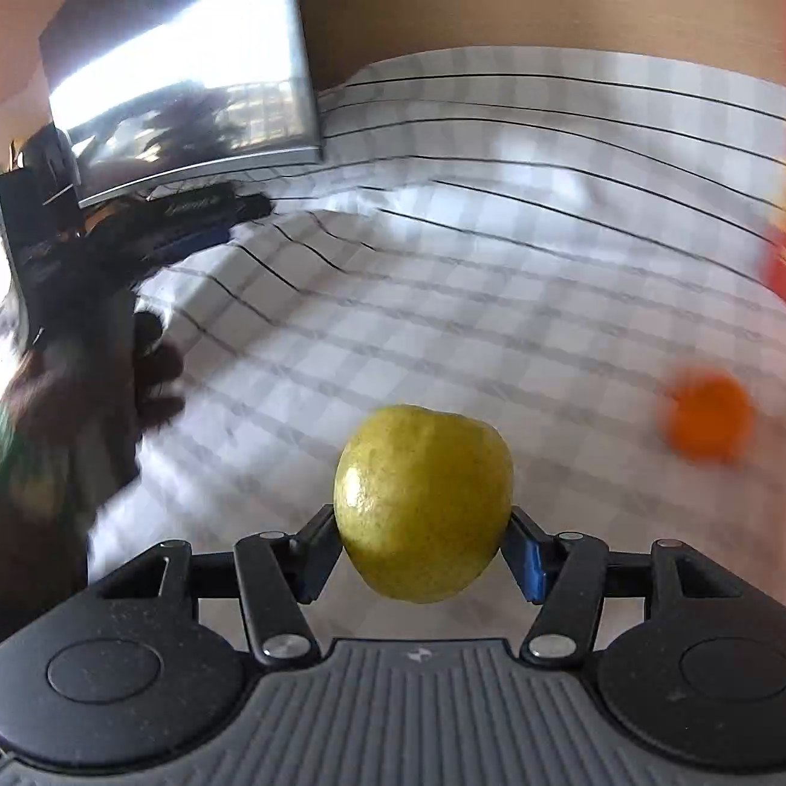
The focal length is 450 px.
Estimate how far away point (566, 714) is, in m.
0.043
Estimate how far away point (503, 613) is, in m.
0.173
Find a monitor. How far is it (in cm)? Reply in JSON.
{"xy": [191, 97], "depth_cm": 36.4}
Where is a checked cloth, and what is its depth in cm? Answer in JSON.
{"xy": [475, 315], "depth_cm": 30.4}
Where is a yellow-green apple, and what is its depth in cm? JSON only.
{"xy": [422, 502], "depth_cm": 10.3}
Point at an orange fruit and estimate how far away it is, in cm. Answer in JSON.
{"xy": [707, 416], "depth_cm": 18.2}
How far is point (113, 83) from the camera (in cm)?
40.3
